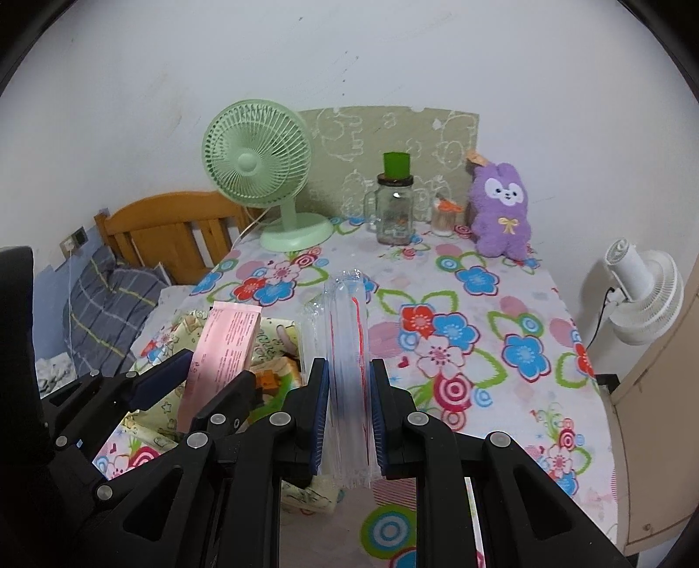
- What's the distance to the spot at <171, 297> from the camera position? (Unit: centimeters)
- 62.3 cm
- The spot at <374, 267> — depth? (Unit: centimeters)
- 48.1 cm
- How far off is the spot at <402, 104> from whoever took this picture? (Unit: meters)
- 0.463 m
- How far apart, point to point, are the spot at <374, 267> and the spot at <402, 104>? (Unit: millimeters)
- 371 mm
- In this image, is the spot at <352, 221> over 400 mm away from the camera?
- yes
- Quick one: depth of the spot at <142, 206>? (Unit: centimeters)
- 72.7 cm
